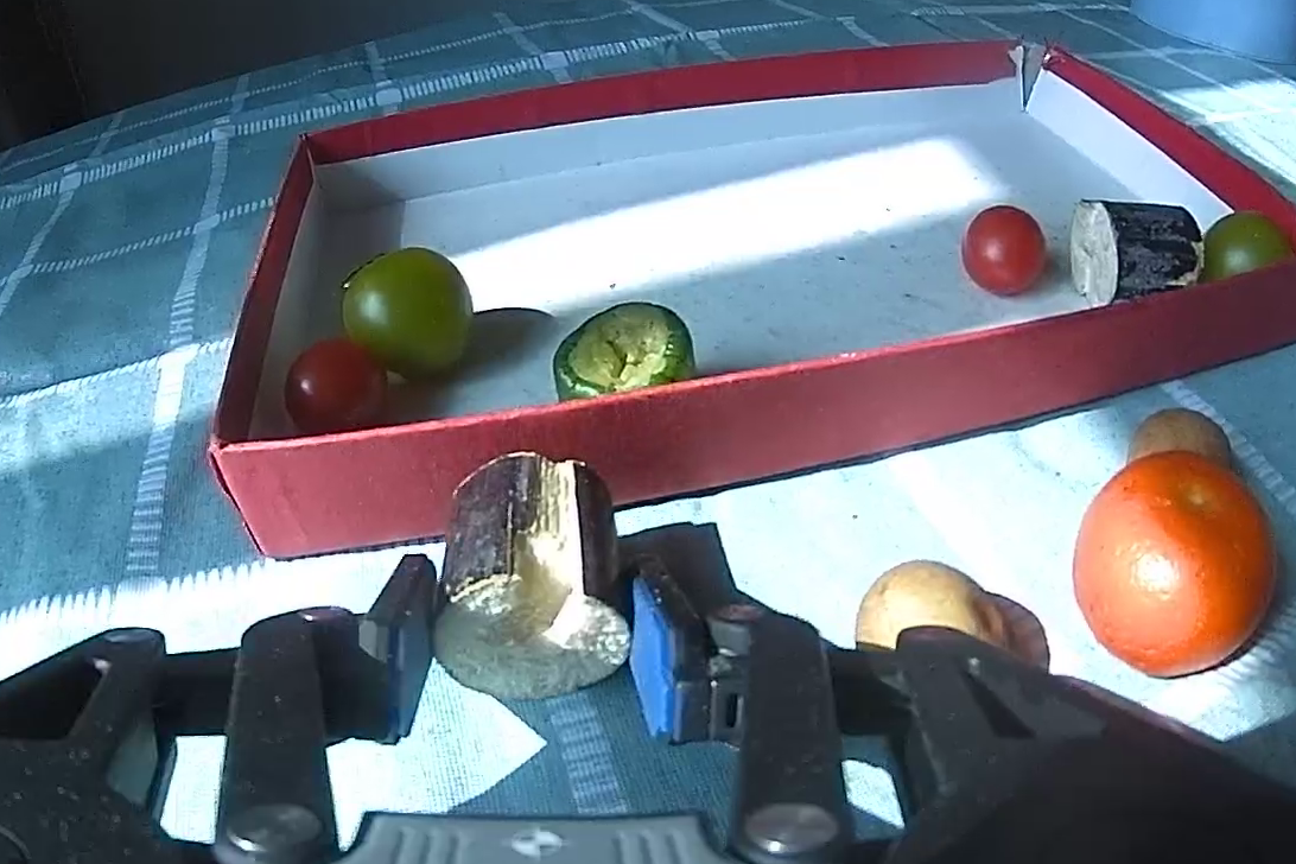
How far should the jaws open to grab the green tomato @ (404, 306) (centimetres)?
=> 3.4 centimetres
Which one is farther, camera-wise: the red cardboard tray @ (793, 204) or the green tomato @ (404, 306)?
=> the red cardboard tray
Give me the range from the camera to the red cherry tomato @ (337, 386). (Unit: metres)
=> 0.210 metres
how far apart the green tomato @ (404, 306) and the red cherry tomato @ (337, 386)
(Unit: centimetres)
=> 2.9 centimetres
